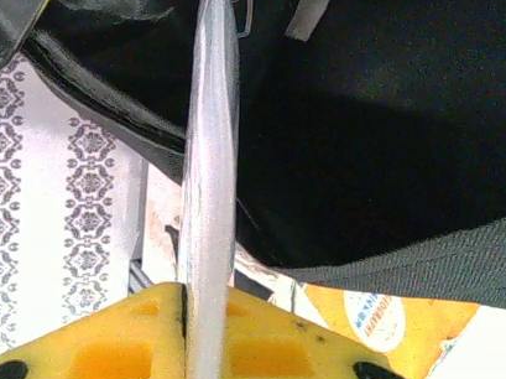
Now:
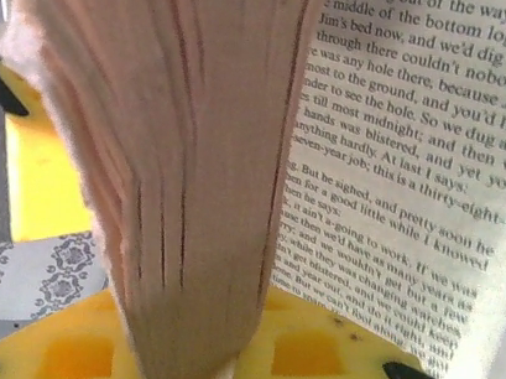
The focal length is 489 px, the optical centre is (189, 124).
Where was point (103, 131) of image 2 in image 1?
moved
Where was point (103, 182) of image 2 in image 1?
moved
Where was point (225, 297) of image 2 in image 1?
moved
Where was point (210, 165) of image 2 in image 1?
moved
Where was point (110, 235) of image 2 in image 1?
moved
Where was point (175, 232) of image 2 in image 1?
moved
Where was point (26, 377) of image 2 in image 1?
on the gripper
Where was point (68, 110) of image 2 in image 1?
moved
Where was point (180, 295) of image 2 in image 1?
moved
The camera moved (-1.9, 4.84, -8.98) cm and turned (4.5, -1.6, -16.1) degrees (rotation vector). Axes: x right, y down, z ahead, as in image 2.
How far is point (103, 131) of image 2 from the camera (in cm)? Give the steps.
Same point in image 1: it moved, so can't triangulate
Depth ≈ 5.4 cm
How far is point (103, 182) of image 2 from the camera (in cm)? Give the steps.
Same point in image 1: it moved, so can't triangulate
Depth ≈ 5.6 cm
